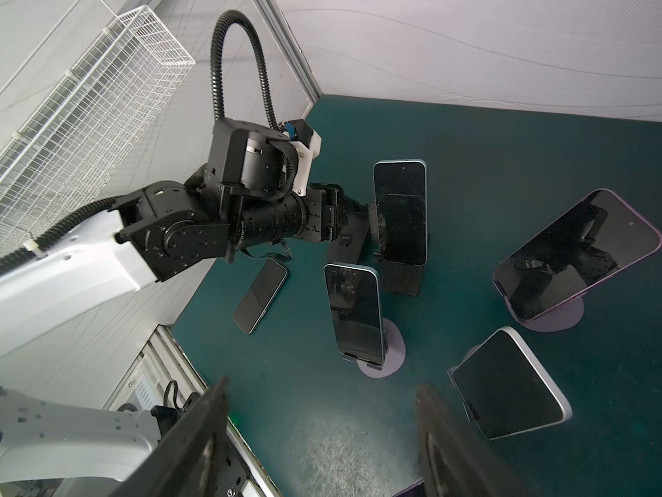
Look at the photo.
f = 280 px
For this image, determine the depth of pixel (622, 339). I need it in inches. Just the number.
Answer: 13.4
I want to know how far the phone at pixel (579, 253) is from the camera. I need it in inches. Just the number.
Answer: 11.7
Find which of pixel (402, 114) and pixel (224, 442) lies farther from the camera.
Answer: pixel (402, 114)
